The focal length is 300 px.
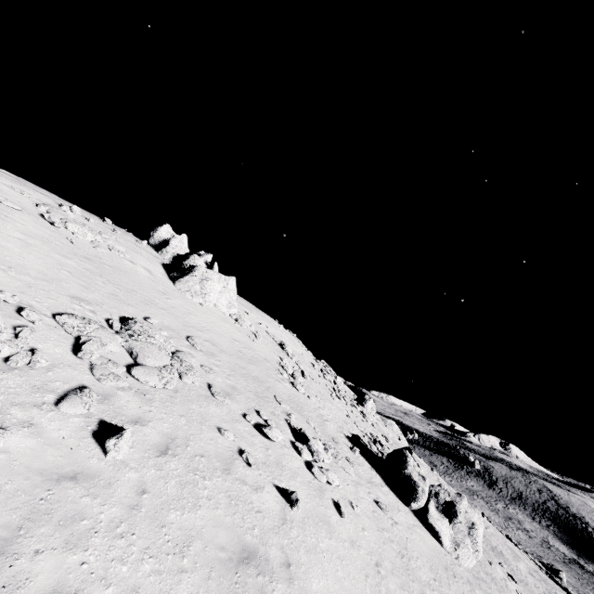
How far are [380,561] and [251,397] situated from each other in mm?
8056

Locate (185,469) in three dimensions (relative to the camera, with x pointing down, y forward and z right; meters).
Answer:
(4.63, 7.98, -3.01)

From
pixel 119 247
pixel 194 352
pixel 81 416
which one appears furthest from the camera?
pixel 119 247

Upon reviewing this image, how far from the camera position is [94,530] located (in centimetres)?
538

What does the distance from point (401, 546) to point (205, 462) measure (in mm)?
9980

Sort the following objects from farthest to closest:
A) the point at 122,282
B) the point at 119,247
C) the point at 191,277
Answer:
the point at 191,277 > the point at 119,247 > the point at 122,282

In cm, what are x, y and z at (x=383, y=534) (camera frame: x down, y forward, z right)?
(997, 1249, 365)

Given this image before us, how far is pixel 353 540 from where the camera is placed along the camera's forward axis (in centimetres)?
1051

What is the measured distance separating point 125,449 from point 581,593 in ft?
221

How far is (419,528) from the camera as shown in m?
15.6

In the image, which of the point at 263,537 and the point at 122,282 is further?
the point at 122,282

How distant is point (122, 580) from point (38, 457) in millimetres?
2816

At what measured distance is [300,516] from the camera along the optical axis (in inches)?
376

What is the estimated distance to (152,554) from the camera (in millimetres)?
5664

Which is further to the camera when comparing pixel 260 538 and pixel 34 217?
pixel 34 217

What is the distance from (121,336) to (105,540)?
23.7 feet

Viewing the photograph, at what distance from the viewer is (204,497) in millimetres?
7617

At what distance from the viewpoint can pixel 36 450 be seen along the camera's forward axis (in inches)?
233

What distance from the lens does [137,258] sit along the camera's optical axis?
21.1 meters

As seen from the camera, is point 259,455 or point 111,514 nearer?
point 111,514

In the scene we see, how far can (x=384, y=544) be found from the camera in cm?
1183

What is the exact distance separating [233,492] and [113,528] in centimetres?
352

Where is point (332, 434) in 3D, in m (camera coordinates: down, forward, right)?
(8.74, 18.83, 2.27)
